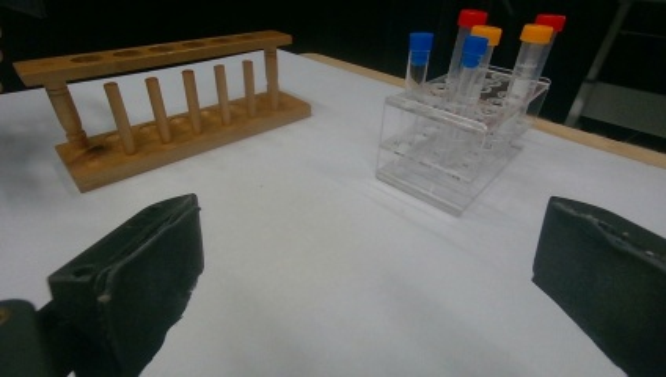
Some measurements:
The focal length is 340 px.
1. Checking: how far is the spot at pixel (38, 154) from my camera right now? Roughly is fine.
31 centimeters
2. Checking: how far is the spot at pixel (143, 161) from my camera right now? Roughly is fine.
29 centimeters
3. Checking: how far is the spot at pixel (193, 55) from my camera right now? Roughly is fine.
31 centimeters
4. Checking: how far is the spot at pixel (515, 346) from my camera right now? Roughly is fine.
17 centimeters
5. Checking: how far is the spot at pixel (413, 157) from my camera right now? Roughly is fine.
27 centimeters
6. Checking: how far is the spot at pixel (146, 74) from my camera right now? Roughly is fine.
51 centimeters
